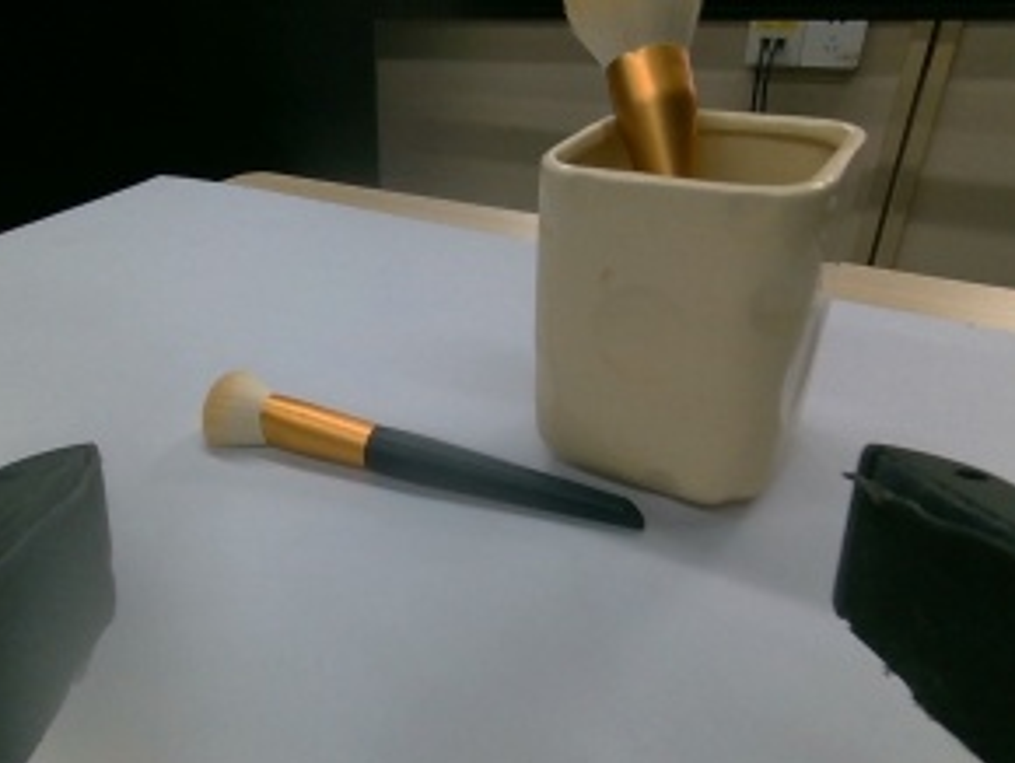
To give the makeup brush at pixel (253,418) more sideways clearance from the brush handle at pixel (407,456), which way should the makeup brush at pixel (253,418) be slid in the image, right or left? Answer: Left
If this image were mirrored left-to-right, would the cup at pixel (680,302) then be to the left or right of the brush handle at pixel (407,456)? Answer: Left
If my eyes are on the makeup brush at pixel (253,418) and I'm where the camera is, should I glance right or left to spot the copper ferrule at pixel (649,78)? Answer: Right
